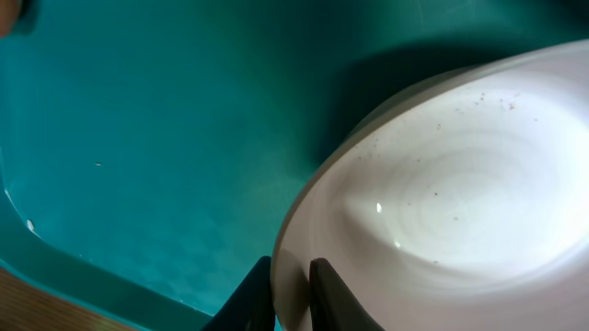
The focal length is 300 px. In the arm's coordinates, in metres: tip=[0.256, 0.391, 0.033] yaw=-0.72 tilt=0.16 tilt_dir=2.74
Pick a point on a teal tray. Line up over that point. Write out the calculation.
Teal tray: pixel (182, 102)
Where the gripper would land: (291, 273)
Offset right in the image ~ -0.047 m
Offset up in the image ~ 0.044 m
Image right, in the arm's axes = (cos(yaw), sin(yaw)) = (cos(-0.72), sin(-0.72)) = (0.752, -0.659)
Image up, in the arm's axes = (-sin(yaw), cos(yaw)) = (0.659, 0.752)
Move = offset right * image right + offset up * image up = -0.047 * (0.752, -0.659) + 0.044 * (0.659, 0.752) = (-0.006, 0.064) m
Goal = tip + move = (0.256, 0.391) + (-0.006, 0.064) = (0.250, 0.455) m
Length of the move = sqrt((-0.006)**2 + 0.064**2) = 0.064 m
Lined up before the move (within 0.02 m)? 0.064 >= 0.02, so no
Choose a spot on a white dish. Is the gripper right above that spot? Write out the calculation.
White dish: pixel (440, 208)
Where the gripper would land: (291, 273)
Offset right in the image ~ 0.050 m
Offset up in the image ~ 0.011 m
Image right, in the arm's axes = (cos(yaw), sin(yaw)) = (cos(-0.72), sin(-0.72)) = (0.752, -0.659)
Image up, in the arm's axes = (-sin(yaw), cos(yaw)) = (0.659, 0.752)
Move = offset right * image right + offset up * image up = 0.050 * (0.752, -0.659) + 0.011 * (0.659, 0.752) = (0.045, -0.025) m
Goal = tip + move = (0.256, 0.391) + (0.045, -0.025) = (0.301, 0.366) m
Length of the move = sqrt(0.045**2 + (-0.025)**2) = 0.051 m
Lined up (within 0.02 m)? 0.051 >= 0.02, so no
